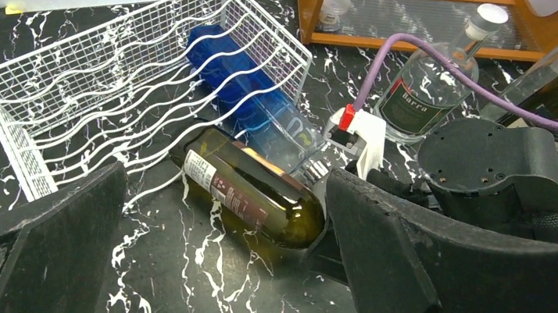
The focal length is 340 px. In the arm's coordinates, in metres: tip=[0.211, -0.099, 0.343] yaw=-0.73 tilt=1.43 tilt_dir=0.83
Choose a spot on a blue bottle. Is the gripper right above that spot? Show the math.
Blue bottle: at (285, 139)
Going straight down, the gripper lands at: (210, 278)
Error right in the picture ≈ 0.096 m
Error up in the picture ≈ 0.167 m
Picture right, in the arm's axes = (cos(yaw), sin(yaw)) = (cos(-0.73), sin(-0.73)) = (0.745, -0.667)
Picture up, in the arm's axes = (-sin(yaw), cos(yaw)) = (0.667, 0.745)
Move = error right × picture right + error up × picture up = 0.096 × (0.745, -0.667) + 0.167 × (0.667, 0.745) = (0.183, 0.060) m
Target = tip + move = (0.211, -0.099) + (0.183, 0.060) = (0.394, -0.039) m
Distance to move = √(0.183² + 0.060²) = 0.193 m
Lined up (within 0.02 m)? 0.193 ≥ 0.02, so no
